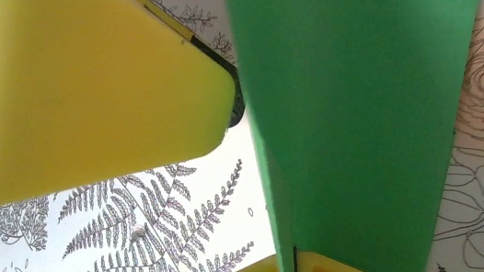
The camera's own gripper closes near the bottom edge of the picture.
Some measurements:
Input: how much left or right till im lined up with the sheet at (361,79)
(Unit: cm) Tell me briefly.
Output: That's 2.0 cm to the right.
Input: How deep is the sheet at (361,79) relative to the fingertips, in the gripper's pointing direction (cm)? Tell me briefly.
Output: 3.3 cm from the fingertips.
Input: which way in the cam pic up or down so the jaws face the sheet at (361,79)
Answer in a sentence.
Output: It has to go up to point at the sheet at (361,79).
